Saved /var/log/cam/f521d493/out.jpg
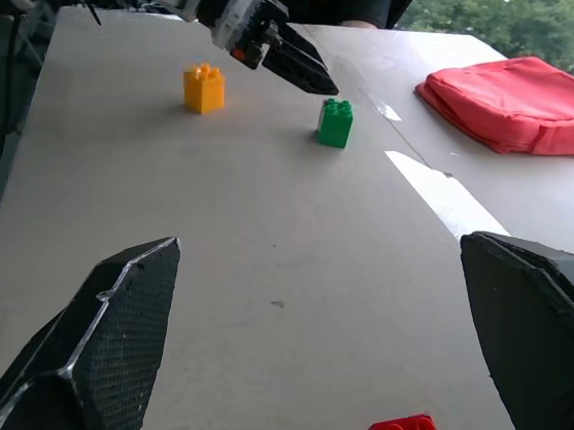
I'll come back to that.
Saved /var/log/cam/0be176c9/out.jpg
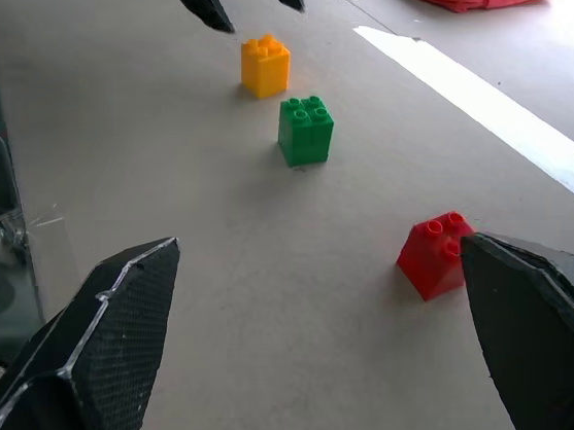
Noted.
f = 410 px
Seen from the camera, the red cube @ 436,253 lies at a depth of 8 inches.
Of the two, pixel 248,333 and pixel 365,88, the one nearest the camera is pixel 248,333.
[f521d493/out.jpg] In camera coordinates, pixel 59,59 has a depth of 19 inches.
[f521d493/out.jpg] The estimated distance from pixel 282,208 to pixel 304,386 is 6 inches.
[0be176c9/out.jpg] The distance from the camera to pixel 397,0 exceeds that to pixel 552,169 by 7 inches.
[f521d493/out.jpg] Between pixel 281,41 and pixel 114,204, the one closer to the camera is pixel 114,204.
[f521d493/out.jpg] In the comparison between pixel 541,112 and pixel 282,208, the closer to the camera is pixel 282,208.
